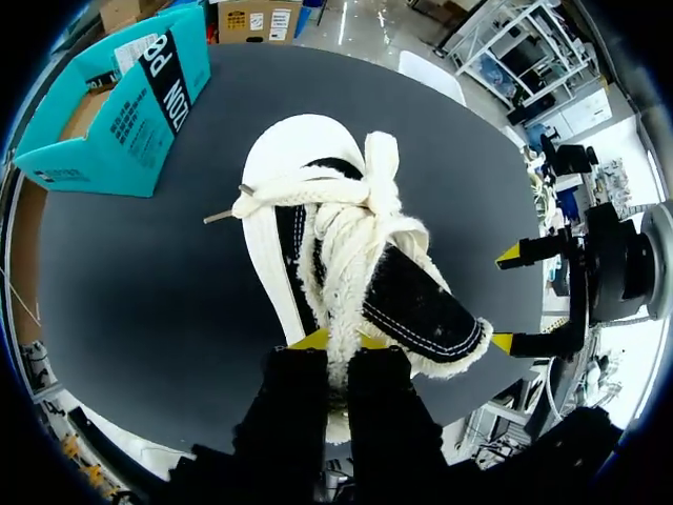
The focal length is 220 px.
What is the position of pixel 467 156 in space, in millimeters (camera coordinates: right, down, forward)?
(259, -185, 367)

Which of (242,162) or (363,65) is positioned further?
(363,65)

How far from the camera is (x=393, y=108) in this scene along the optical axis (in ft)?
1.077

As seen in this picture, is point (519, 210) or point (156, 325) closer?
point (156, 325)

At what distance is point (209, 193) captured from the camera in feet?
0.739

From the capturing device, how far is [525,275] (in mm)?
380

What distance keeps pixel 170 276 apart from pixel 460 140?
53.6 centimetres

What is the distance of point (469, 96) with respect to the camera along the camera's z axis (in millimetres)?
1796

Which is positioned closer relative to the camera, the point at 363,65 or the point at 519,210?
the point at 363,65

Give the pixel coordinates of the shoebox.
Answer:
(110,105)

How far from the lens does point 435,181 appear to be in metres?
0.324

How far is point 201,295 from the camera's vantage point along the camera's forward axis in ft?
0.680

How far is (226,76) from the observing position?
0.250 m

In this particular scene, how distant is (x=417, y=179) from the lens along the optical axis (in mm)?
313

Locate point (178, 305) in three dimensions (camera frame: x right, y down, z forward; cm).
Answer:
(-18.0, 6.5, 19.7)

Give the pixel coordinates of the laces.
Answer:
(347, 194)

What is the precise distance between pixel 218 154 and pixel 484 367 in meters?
0.552

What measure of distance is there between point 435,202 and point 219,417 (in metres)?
0.428

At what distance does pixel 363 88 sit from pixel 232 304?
15.33 inches
